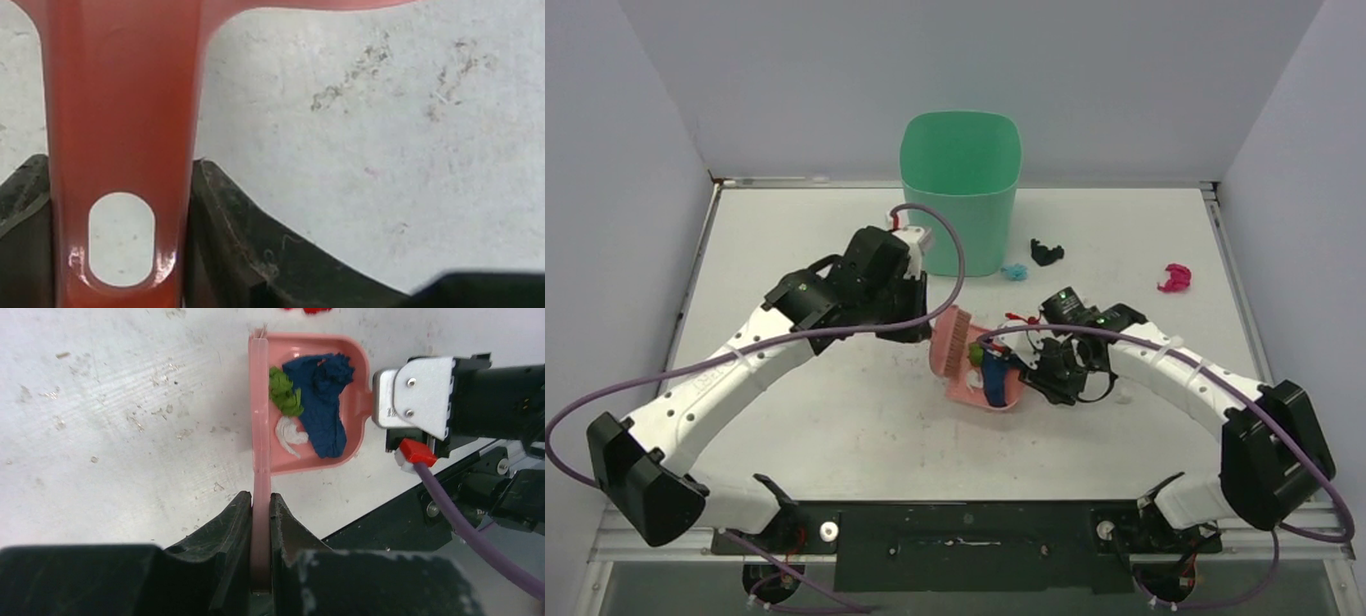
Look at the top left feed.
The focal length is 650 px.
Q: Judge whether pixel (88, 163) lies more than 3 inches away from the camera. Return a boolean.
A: True
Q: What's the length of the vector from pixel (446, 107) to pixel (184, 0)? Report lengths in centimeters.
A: approx 13.6 centimeters
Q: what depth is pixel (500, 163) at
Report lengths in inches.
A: The depth is 9.5 inches.
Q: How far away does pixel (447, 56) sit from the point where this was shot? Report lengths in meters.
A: Maybe 0.211 meters.
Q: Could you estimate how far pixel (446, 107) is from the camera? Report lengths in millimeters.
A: Somewhere near 222 millimeters.
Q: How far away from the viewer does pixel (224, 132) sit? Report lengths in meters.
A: The camera is 0.210 meters from pixel (224, 132).
